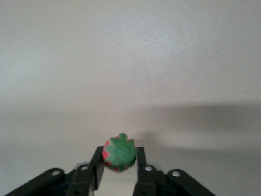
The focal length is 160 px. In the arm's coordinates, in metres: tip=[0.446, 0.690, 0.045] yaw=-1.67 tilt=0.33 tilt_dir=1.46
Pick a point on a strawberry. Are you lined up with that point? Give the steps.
Strawberry: pixel (120, 153)
Where the gripper would land: (121, 156)
Offset right in the picture: about 0.010 m
Offset up in the picture: about 0.016 m
Picture right, in the arm's axes = (cos(yaw), sin(yaw)) = (cos(-1.67), sin(-1.67)) = (-0.099, -0.995)
Picture up, in the arm's axes = (-sin(yaw), cos(yaw)) = (0.995, -0.099)
Move = offset right * picture right + offset up * picture up = 0.010 * (-0.099, -0.995) + 0.016 * (0.995, -0.099) = (0.015, -0.012) m
Goal = tip + move = (0.446, 0.690) + (0.015, -0.012) = (0.461, 0.678) m
Distance to move = sqrt(0.015^2 + (-0.012)^2) = 0.019 m
Lined up (within 0.02 m)? 0.019 < 0.02, so yes
